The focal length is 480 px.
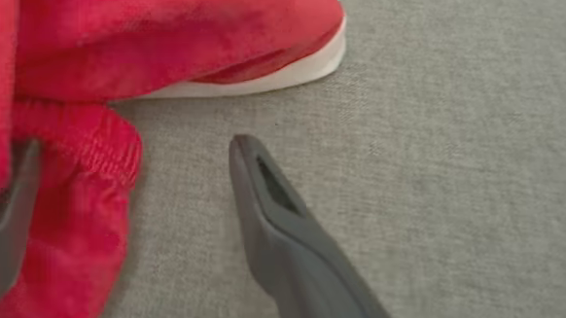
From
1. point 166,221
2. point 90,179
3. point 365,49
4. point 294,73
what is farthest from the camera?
point 365,49

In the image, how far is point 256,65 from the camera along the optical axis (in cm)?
14.1

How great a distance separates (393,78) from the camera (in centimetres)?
17.1

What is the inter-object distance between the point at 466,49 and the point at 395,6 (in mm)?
31

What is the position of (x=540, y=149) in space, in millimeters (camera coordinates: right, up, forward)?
(72, 3, 160)

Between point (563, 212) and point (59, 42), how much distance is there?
137 millimetres

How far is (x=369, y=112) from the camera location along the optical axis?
6.29 inches

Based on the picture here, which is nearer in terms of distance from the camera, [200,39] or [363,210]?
[200,39]

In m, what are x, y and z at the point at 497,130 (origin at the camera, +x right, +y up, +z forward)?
(0.062, 0.009, 0.163)

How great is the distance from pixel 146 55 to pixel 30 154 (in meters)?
0.038

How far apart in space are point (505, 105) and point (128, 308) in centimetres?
13.0

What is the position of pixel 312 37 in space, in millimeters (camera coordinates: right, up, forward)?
(8, 35, 142)

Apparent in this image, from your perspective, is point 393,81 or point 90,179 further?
point 393,81

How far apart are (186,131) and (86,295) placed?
0.060 metres

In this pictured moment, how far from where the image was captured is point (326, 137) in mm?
151

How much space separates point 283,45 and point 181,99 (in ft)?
0.128

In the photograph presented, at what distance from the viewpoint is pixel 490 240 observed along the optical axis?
0.456 feet

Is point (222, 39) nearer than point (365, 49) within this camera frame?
Yes

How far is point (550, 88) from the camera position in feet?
0.583

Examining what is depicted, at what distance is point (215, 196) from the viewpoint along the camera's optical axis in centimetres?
13.3

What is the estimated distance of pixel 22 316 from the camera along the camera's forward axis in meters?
0.093

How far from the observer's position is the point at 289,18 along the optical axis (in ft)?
0.423

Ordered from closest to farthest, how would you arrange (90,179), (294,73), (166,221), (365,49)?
(90,179) < (166,221) < (294,73) < (365,49)
